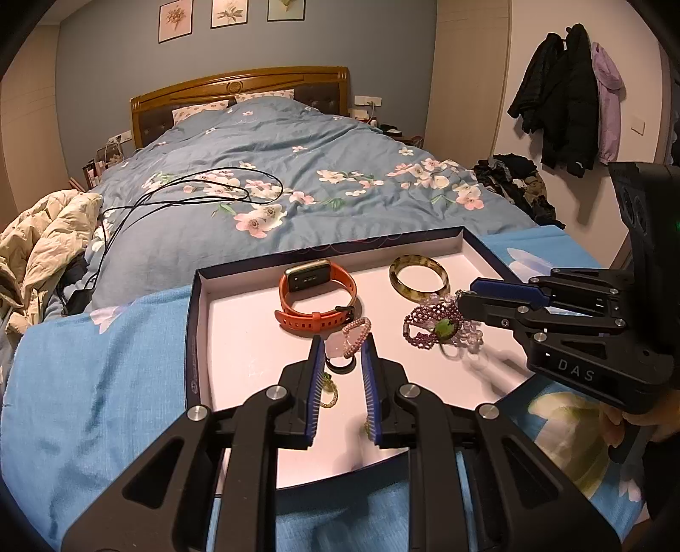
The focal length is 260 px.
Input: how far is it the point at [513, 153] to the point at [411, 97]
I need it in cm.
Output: 116.3 centimetres
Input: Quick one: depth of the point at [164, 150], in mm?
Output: 1093 millimetres
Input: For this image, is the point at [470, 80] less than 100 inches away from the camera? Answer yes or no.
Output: Yes
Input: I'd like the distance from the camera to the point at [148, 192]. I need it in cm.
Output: 47.1 centimetres
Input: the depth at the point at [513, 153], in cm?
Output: 140.4 centimetres
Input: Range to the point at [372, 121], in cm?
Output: 197.6 centimetres
